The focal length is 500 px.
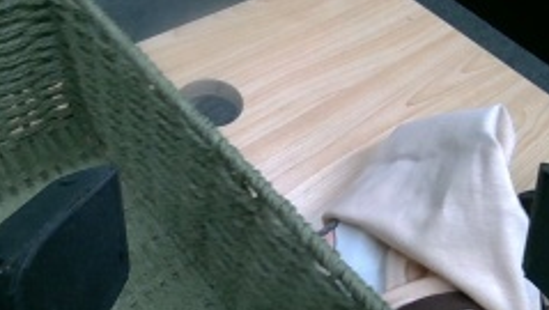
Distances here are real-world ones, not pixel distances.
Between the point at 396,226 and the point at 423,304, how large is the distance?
0.038 m

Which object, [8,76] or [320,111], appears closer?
[8,76]

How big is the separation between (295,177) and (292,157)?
1.8 centimetres

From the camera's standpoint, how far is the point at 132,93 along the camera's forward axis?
238mm

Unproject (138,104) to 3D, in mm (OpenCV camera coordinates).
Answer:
(-65, -24, 239)

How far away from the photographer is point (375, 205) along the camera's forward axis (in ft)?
0.827

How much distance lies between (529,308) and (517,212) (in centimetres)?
4.2

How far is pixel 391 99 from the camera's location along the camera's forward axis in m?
0.404

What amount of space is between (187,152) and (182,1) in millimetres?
1304

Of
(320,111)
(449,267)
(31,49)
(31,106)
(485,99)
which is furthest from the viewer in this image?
(485,99)

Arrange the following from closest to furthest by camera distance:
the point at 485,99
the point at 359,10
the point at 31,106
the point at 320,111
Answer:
the point at 31,106 → the point at 320,111 → the point at 485,99 → the point at 359,10

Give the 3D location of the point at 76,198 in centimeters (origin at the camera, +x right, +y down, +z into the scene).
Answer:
(-3.2, 0.7, 8.1)

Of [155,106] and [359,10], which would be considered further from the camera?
[359,10]

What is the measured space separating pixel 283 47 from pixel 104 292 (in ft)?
1.170

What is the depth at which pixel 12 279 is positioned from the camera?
2.47 inches

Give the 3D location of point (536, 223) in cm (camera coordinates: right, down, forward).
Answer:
(5.0, 1.3, 9.4)

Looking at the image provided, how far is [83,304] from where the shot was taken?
81 millimetres

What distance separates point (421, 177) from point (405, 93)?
0.179 m

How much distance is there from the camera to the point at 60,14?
26.6 centimetres

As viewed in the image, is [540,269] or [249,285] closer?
[540,269]

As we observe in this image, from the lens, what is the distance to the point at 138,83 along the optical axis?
22.6 cm

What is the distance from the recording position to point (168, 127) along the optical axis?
0.729ft

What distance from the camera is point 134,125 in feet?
0.843
